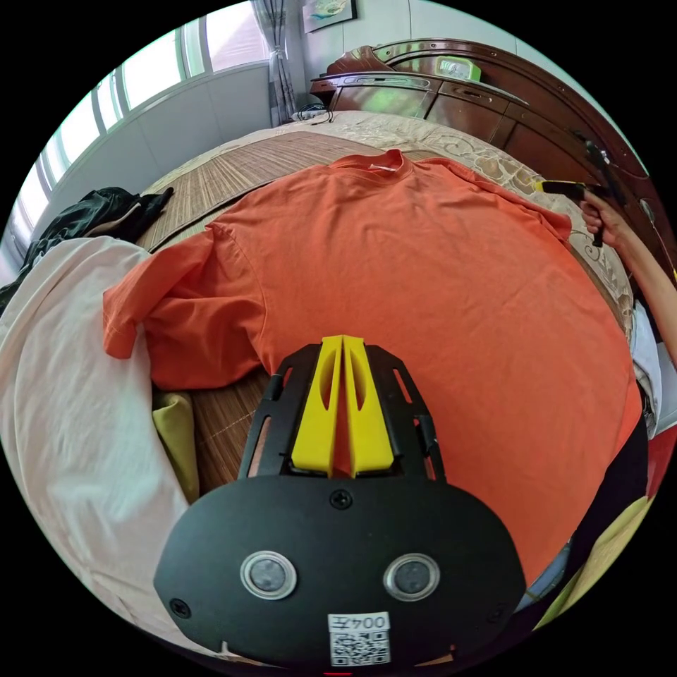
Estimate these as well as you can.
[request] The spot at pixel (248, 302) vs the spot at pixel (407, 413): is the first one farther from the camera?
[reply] Yes
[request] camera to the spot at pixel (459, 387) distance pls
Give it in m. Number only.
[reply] 0.156
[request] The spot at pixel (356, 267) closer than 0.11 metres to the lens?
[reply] No
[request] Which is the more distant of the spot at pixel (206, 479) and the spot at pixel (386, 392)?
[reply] spot at pixel (206, 479)
